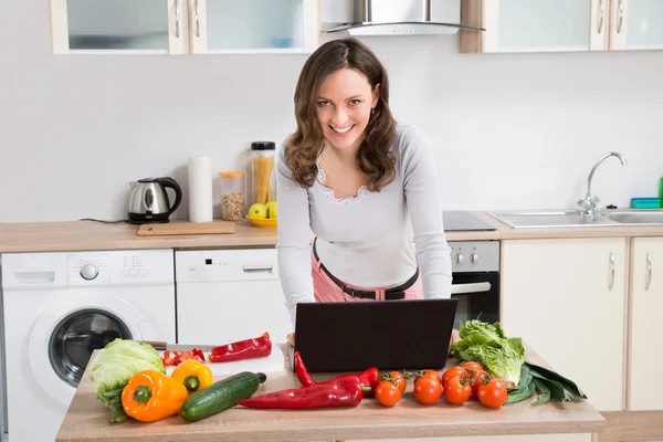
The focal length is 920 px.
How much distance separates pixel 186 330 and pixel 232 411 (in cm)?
183

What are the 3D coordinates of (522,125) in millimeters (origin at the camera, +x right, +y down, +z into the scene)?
(871, -437, 4180)

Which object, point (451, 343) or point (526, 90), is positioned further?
point (526, 90)

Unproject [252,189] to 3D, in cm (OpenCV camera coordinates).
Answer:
(-35, -14, 407)

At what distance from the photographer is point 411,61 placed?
4094 mm

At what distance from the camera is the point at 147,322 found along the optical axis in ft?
11.8

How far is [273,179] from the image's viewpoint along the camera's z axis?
403cm

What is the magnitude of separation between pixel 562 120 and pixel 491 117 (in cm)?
33

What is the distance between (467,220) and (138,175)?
146 cm

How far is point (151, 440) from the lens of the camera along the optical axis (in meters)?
1.70

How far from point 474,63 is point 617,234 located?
1031mm

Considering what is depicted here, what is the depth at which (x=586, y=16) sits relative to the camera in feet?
12.5

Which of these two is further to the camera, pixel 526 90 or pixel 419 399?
pixel 526 90

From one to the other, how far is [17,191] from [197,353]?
7.25ft

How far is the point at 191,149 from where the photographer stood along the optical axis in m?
4.08

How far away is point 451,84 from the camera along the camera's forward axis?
413cm

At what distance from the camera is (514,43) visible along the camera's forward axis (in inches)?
151

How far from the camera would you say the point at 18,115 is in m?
3.98

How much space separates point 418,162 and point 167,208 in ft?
6.21

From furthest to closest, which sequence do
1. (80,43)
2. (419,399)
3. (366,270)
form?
(80,43), (366,270), (419,399)

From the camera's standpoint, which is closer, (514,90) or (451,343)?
(451,343)

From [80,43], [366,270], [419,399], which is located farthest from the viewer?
[80,43]

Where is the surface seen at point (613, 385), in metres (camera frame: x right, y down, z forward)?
(1.16, 0.67, 3.75)
